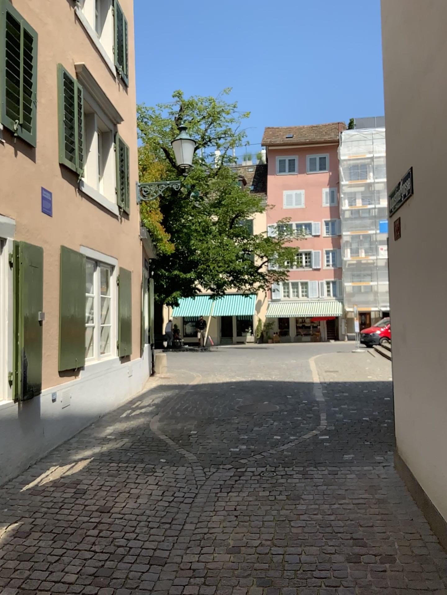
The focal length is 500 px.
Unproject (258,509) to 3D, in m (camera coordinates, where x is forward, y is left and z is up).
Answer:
(3.86, -0.26, -1.65)

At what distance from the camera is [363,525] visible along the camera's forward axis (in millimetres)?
3475

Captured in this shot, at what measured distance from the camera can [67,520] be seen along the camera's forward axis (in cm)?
371

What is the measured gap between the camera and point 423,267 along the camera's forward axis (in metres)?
3.70

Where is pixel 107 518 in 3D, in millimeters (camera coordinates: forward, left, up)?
(3760, 883, -1678)

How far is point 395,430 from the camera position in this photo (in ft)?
13.6

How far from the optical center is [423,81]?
3285 mm

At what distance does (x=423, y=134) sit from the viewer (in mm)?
3379

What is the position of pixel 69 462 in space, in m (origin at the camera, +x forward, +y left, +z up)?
(4.93, 1.53, -1.65)

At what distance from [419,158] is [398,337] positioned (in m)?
1.41

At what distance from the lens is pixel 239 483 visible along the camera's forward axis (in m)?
4.40

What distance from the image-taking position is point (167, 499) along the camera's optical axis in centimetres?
410

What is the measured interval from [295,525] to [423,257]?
84.5 inches

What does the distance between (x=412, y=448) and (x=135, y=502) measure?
2.23 meters

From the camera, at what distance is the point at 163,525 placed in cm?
365
